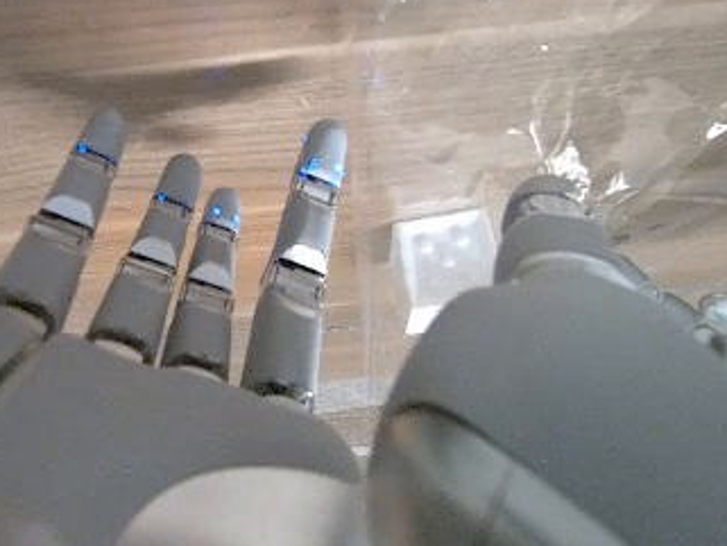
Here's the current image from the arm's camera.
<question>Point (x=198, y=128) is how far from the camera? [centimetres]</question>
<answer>19.5 centimetres.</answer>
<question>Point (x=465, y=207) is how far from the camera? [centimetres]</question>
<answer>31.4 centimetres.</answer>
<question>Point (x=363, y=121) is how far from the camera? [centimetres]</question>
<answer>21.7 centimetres.</answer>
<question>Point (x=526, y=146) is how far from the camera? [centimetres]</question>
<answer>26.5 centimetres.</answer>
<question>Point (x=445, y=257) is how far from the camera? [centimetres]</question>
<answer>30.8 centimetres.</answer>
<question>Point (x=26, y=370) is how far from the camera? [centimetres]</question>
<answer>5.9 centimetres.</answer>
